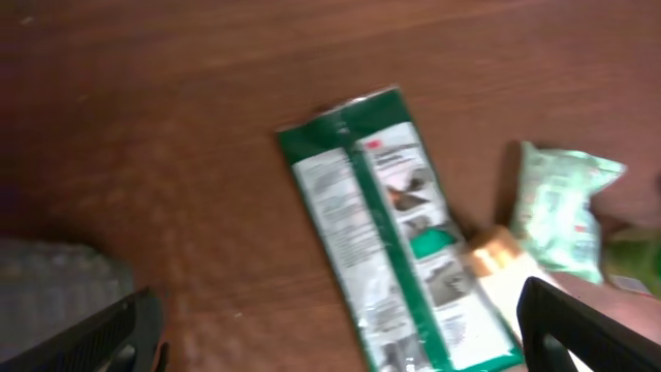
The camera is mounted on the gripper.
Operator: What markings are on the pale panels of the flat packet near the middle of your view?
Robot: Blurry lines of small dark print
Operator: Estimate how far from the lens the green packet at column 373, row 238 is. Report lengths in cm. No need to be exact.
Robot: The green packet at column 373, row 238 sits 33cm from the camera.
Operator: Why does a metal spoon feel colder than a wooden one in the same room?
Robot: Metal conducts heat away from the skin faster than wood does.
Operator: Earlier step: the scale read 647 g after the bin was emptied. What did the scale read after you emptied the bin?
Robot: The scale read 647 g.
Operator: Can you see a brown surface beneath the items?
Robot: Yes, the items are lying on a brown surface.
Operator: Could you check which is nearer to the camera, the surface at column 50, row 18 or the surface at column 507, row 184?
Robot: Looking at the surface at column 50, row 18 and the surface at column 507, row 184, the camera sits closer to the surface at column 507, row 184.
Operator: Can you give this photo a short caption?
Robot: Packets on a brown tabletop
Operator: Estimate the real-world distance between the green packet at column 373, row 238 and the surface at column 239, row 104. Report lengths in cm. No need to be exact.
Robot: A straight line from the green packet at column 373, row 238 to the surface at column 239, row 104 would be 21cm long.
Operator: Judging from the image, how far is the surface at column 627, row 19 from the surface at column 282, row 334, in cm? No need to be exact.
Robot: In the real scene, the surface at column 627, row 19 and the surface at column 282, row 334 are separated by 50cm, point to point.
